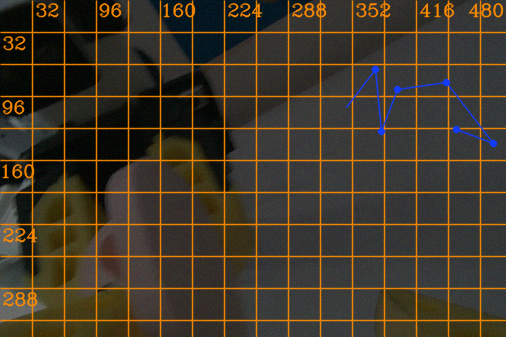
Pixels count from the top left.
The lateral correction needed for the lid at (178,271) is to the left.
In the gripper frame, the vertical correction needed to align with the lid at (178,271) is 17 mm up.
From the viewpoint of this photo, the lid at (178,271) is 80 mm away.
